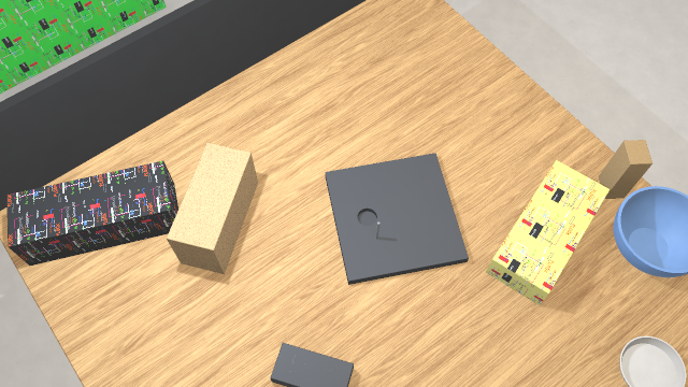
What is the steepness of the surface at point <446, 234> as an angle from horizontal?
Around 0°.

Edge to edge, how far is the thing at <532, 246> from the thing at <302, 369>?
Around 27.3 centimetres.

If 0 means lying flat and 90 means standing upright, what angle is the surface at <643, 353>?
Around 0°.

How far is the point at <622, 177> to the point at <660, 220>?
Around 11.3 centimetres.

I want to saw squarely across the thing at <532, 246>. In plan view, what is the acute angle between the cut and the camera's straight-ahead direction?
Around 55°.

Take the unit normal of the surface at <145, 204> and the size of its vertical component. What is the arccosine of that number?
Around 0°.

